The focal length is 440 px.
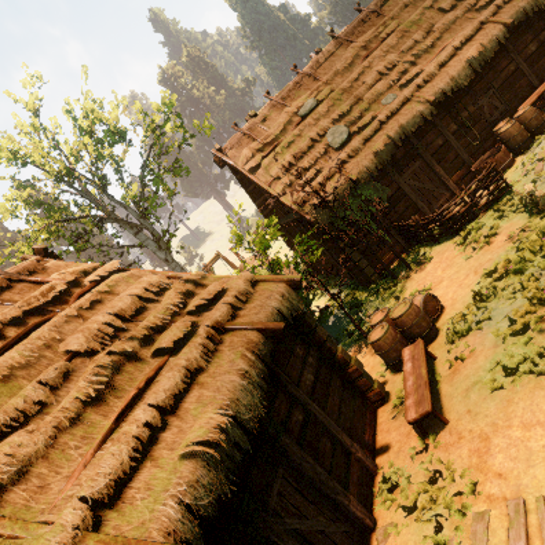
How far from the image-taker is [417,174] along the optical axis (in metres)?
16.6

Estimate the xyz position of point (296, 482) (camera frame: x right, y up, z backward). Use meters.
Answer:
(0.38, -3.22, -6.63)

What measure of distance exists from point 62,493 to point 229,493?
5.87ft

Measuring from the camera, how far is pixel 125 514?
174 inches

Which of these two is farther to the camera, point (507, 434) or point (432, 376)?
point (432, 376)

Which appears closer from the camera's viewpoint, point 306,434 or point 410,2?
point 306,434

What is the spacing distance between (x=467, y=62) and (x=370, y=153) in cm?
489

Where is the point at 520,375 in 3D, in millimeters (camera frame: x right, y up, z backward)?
(4042, -1671, -7018)

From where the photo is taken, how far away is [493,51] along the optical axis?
16.3m

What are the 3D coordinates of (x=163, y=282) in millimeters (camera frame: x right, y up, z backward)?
(-2283, -228, -9279)

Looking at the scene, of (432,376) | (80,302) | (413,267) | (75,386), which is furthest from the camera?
(413,267)

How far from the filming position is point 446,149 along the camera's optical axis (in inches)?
652

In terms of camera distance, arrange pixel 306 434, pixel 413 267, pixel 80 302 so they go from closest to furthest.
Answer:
pixel 306 434 → pixel 80 302 → pixel 413 267

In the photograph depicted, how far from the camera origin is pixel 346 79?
18377 millimetres

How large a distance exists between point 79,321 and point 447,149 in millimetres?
14356

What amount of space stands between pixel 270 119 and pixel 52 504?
17.2 metres

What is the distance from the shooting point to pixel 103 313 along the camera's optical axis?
798 centimetres

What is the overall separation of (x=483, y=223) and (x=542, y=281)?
410cm

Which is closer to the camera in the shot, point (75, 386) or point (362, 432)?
point (75, 386)

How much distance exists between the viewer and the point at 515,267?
369 inches

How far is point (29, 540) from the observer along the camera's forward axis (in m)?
4.14

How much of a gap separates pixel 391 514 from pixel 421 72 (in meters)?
15.5

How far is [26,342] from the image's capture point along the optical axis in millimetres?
7119
